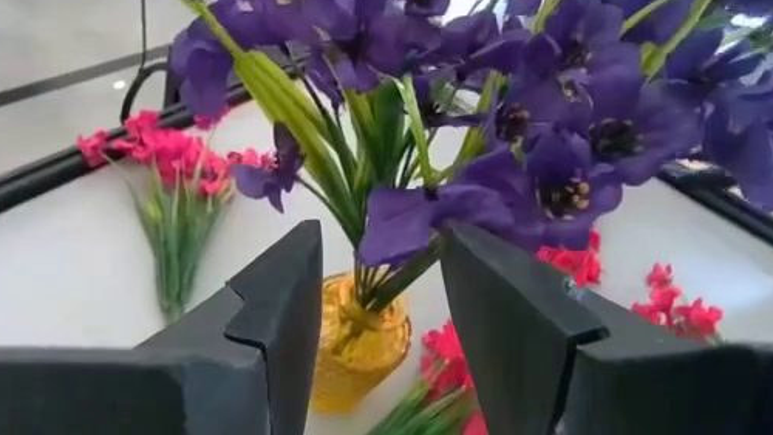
<question>what vertical direction in the picture gets the gripper away from the yellow vase @ column 365, row 341, down or up?</question>
<answer>up</answer>
<question>How should the purple bloom @ column 265, row 181 be displaced, using the camera's left/right, up/down and forward/back directions, so that it sits where the yellow vase @ column 365, row 341 is? A rough figure will do.</question>
<answer>4 centimetres right; 10 centimetres down; 13 centimetres forward</answer>
